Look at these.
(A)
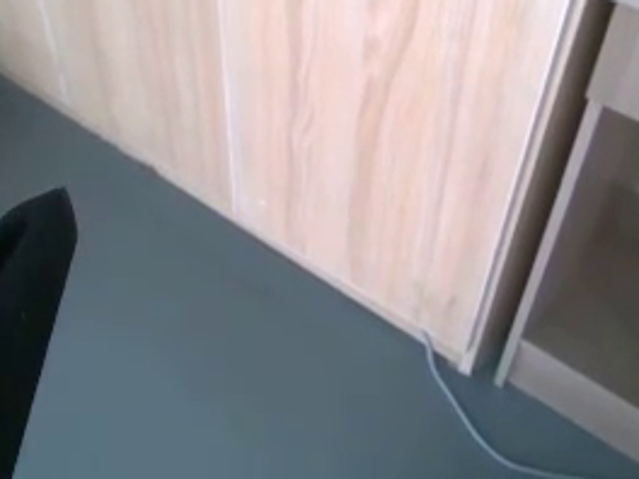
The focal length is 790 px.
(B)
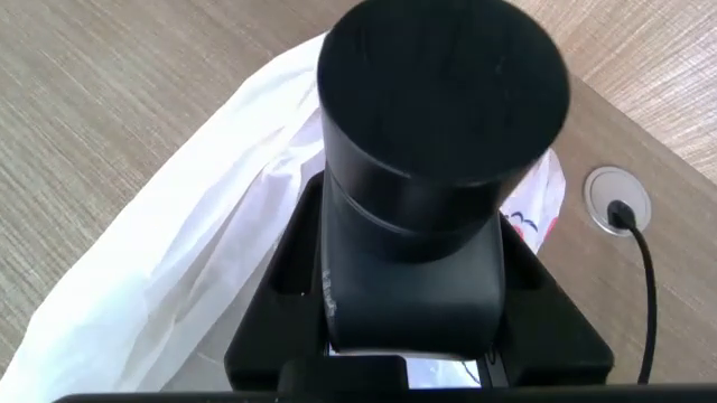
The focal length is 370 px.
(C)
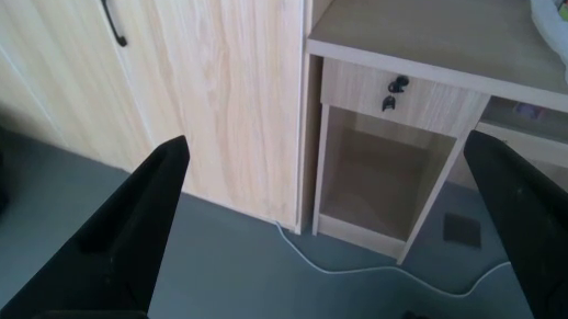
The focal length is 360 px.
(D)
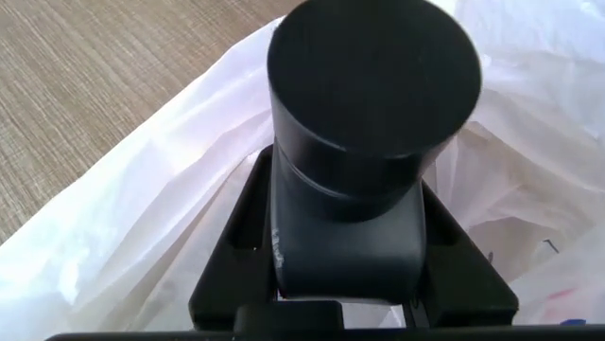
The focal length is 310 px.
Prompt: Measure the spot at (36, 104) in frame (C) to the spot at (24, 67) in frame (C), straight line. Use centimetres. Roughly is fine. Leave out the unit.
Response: 14

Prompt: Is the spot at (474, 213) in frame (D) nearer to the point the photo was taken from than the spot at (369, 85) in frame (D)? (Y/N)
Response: N

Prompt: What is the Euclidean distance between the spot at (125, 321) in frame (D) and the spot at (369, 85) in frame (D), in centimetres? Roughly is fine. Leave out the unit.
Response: 15

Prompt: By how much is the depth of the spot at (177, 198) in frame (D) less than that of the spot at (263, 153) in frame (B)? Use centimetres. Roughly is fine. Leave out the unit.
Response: 8

